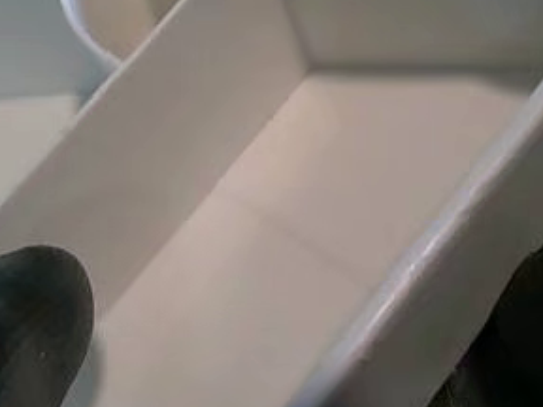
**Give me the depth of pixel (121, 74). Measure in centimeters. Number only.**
12.0

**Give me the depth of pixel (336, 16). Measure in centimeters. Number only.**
13.6

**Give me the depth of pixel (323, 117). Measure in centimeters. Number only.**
14.0

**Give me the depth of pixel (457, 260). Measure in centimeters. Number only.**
8.4

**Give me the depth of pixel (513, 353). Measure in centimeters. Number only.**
9.7

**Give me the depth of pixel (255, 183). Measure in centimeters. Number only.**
13.7

